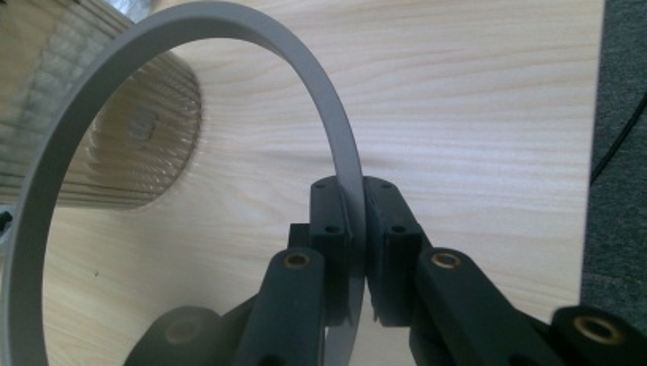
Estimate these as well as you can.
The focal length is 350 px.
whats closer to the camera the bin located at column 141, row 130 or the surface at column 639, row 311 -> The bin located at column 141, row 130
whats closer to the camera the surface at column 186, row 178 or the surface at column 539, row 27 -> The surface at column 539, row 27
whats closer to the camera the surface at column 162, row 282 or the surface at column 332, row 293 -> The surface at column 332, row 293
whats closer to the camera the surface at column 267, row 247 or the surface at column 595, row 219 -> The surface at column 267, row 247
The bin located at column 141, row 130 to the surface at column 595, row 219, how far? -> About 88.0 cm
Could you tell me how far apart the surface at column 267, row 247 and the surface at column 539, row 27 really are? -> About 24.5 cm
